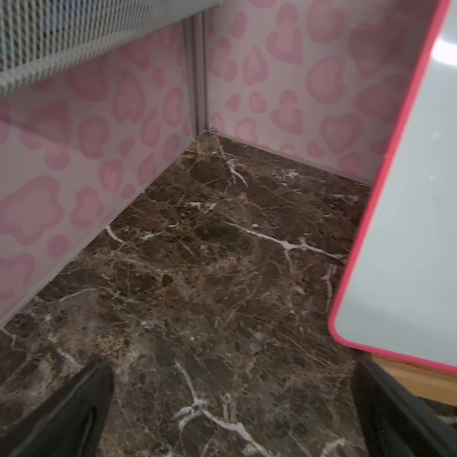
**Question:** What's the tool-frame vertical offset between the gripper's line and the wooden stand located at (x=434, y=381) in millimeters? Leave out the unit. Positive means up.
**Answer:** -117

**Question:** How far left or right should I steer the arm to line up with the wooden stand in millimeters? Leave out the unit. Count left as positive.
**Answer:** -170

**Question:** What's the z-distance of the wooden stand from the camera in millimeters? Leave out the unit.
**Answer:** 215

